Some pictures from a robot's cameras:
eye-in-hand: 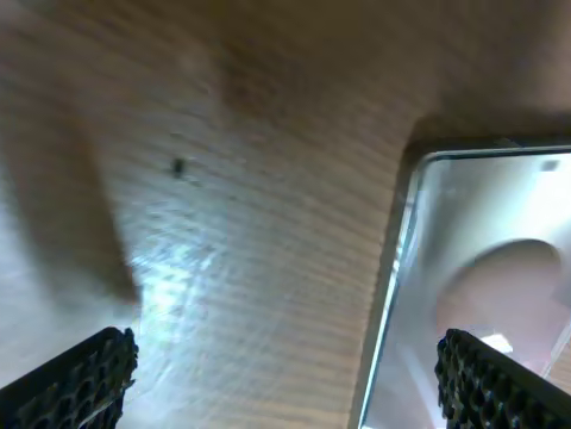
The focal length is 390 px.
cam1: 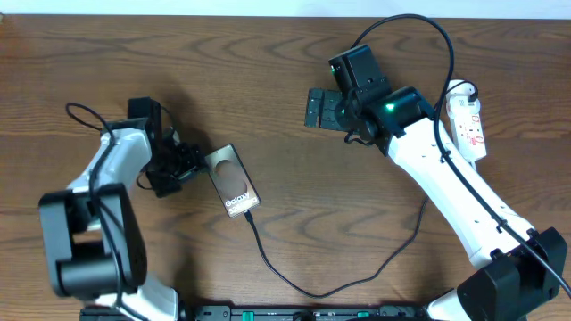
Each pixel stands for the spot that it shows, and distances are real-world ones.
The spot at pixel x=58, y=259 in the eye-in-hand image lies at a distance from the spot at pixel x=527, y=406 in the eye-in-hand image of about 10.2 cm.
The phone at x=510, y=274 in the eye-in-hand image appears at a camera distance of 12.0 cm.
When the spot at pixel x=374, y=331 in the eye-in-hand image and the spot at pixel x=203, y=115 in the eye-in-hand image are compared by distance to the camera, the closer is the spot at pixel x=203, y=115 in the eye-in-hand image.
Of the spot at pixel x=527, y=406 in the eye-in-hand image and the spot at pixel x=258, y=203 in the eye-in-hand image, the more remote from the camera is the spot at pixel x=258, y=203 in the eye-in-hand image.
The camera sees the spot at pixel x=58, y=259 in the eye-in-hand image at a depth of 9.1 cm.
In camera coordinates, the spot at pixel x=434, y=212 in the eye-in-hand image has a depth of 10.1 cm.
